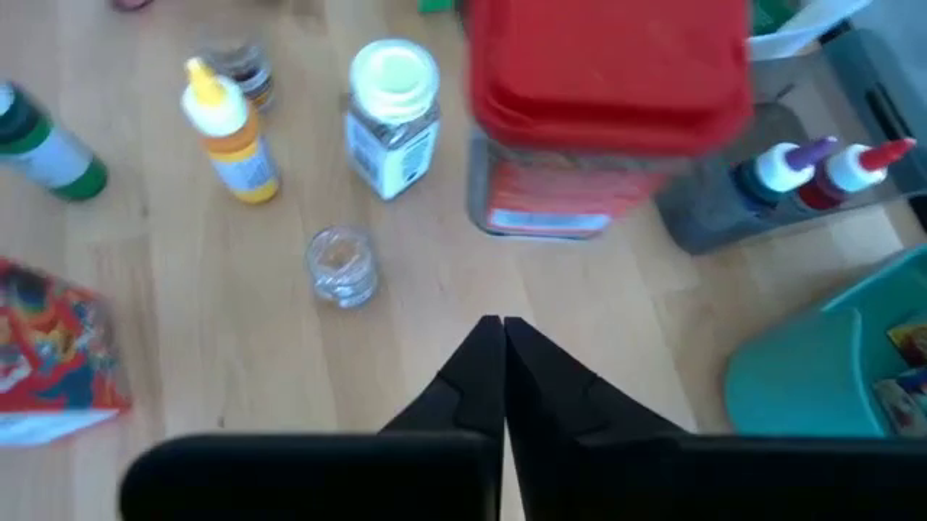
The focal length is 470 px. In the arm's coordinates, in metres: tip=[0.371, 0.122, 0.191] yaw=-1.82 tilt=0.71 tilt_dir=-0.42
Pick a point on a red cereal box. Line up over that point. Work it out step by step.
Red cereal box: at (52, 355)
Going straight down, the gripper lands at: (431, 391)
Error right in the picture ~ -0.181 m
Error up in the picture ~ 0.009 m
Picture right, in the arm's axes = (cos(yaw), sin(yaw)) = (cos(-1.82), sin(-1.82)) = (-0.247, -0.969)
Picture up, in the arm's axes = (-sin(yaw), cos(yaw)) = (0.969, -0.247)
Move = error right * picture right + error up * picture up = -0.181 * (-0.247, -0.969) + 0.009 * (0.969, -0.247) = (0.053, 0.173) m
Target = tip + move = (0.371, 0.122) + (0.053, 0.173) = (0.424, 0.295) m
Distance to move = sqrt(0.053**2 + 0.173**2) = 0.181 m
Already lined up (within 0.02 m)? 0.181 >= 0.02, so no
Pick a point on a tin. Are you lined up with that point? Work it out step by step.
Tin: at (609, 117)
Going straight down, the gripper lands at: (431, 391)
Error right in the picture ~ 0.007 m
Error up in the picture ~ 0.028 m
Picture right, in the arm's axes = (cos(yaw), sin(yaw)) = (cos(-1.82), sin(-1.82)) = (-0.247, -0.969)
Picture up, in the arm's axes = (-sin(yaw), cos(yaw)) = (0.969, -0.247)
Move = error right * picture right + error up * picture up = 0.007 * (-0.247, -0.969) + 0.028 * (0.969, -0.247) = (0.025, -0.014) m
Target = tip + move = (0.371, 0.122) + (0.025, -0.014) = (0.396, 0.108) m
Distance to move = sqrt(0.025**2 + (-0.014)**2) = 0.029 m
Lined up (within 0.02 m)? 0.029 >= 0.02, so no
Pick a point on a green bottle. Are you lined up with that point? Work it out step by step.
Green bottle: at (52, 152)
Going straight down, the gripper lands at: (431, 391)
Error right in the picture ~ -0.217 m
Error up in the picture ~ 0.120 m
Picture right, in the arm's axes = (cos(yaw), sin(yaw)) = (cos(-1.82), sin(-1.82)) = (-0.247, -0.969)
Picture up, in the arm's axes = (-sin(yaw), cos(yaw)) = (0.969, -0.247)
Move = error right * picture right + error up * picture up = -0.217 * (-0.247, -0.969) + 0.120 * (0.969, -0.247) = (0.170, 0.181) m
Target = tip + move = (0.371, 0.122) + (0.170, 0.181) = (0.541, 0.303) m
Distance to move = sqrt(0.170**2 + 0.181**2) = 0.248 m
Lined up (within 0.02 m)? 0.248 >= 0.02, so no
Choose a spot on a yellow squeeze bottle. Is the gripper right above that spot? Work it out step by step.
Yellow squeeze bottle: at (232, 138)
Going straight down, the gripper lands at: (431, 391)
Error right in the picture ~ -0.116 m
Error up in the picture ~ 0.122 m
Picture right, in the arm's axes = (cos(yaw), sin(yaw)) = (cos(-1.82), sin(-1.82)) = (-0.247, -0.969)
Picture up, in the arm's axes = (-sin(yaw), cos(yaw)) = (0.969, -0.247)
Move = error right * picture right + error up * picture up = -0.116 * (-0.247, -0.969) + 0.122 * (0.969, -0.247) = (0.147, 0.082) m
Target = tip + move = (0.371, 0.122) + (0.147, 0.082) = (0.518, 0.204) m
Distance to move = sqrt(0.147**2 + 0.082**2) = 0.168 m
Lined up (within 0.02 m)? 0.168 >= 0.02, so no
